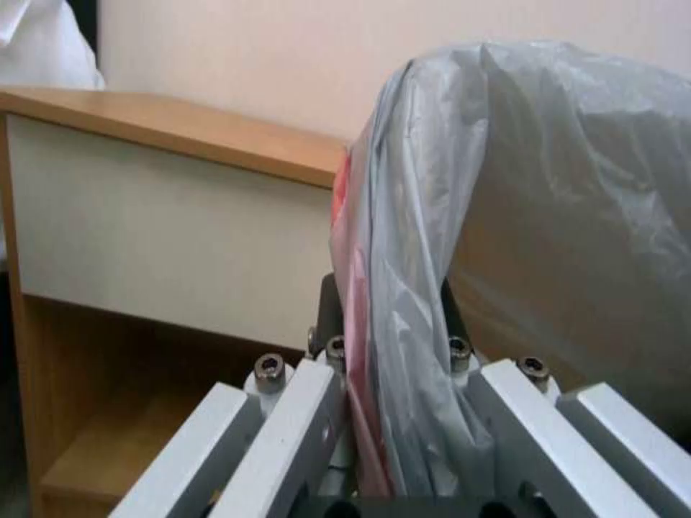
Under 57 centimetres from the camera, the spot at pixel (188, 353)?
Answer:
no
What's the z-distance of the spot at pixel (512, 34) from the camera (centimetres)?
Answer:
Its depth is about 61.6 centimetres.
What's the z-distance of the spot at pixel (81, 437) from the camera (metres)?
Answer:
Maybe 0.539 metres.
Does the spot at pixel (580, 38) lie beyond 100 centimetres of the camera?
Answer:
no
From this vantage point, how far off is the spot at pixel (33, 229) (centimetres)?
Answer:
I'd estimate 36.0 centimetres.
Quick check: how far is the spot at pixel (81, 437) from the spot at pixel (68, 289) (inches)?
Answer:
Close to 10.4 inches.
